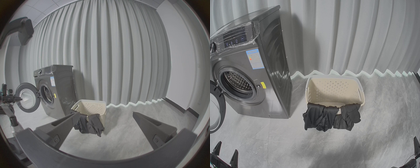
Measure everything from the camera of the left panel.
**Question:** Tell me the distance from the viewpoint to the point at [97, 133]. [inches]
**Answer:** 18.8 inches

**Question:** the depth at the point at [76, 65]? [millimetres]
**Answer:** 986 millimetres

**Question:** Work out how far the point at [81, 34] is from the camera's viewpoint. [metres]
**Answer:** 0.861 metres

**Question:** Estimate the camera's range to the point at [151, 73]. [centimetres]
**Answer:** 99.2 centimetres

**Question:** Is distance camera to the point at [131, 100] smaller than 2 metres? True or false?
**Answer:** true

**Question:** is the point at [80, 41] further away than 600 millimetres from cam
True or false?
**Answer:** true

